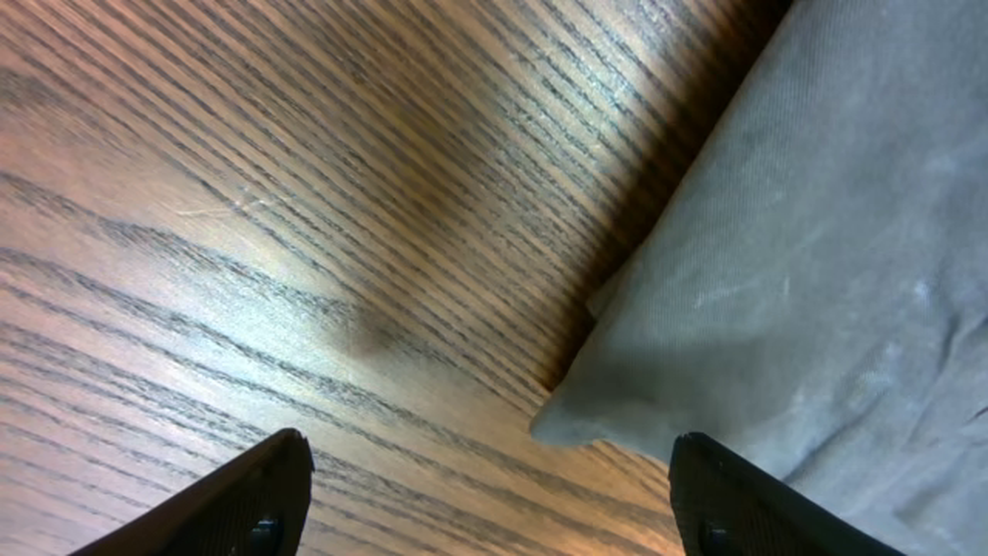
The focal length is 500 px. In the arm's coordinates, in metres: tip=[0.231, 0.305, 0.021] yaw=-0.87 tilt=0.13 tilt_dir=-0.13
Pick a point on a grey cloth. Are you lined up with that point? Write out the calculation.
Grey cloth: pixel (791, 334)
Where the gripper would land: (477, 379)
Error right in the image ~ 0.073 m
Error up in the image ~ 0.013 m
Image right, in the arm's axes = (cos(yaw), sin(yaw)) = (cos(-0.87), sin(-0.87)) = (0.645, -0.764)
Image up, in the arm's axes = (-sin(yaw), cos(yaw)) = (0.764, 0.645)
Move = error right * image right + error up * image up = 0.073 * (0.645, -0.764) + 0.013 * (0.764, 0.645) = (0.057, -0.047) m
New position = tip + move = (0.231, 0.305) + (0.057, -0.047) = (0.288, 0.258) m
Distance to move = sqrt(0.057**2 + (-0.047)**2) = 0.074 m
Lined up (within 0.02 m)? 0.074 >= 0.02, so no
